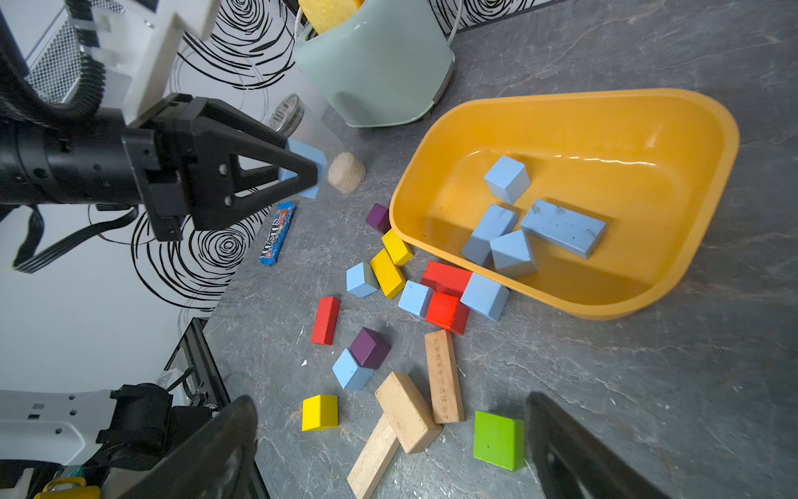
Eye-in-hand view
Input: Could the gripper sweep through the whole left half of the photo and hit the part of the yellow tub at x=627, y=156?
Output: no
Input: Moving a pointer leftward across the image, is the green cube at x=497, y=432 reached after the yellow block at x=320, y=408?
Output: no
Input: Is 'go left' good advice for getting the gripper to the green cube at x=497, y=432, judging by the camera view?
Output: no
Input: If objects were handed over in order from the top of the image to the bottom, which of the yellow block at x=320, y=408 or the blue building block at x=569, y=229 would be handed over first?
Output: the blue building block
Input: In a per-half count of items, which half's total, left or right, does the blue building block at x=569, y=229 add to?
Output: right
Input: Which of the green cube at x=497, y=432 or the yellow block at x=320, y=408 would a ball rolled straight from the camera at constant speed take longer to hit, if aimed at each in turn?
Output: the yellow block
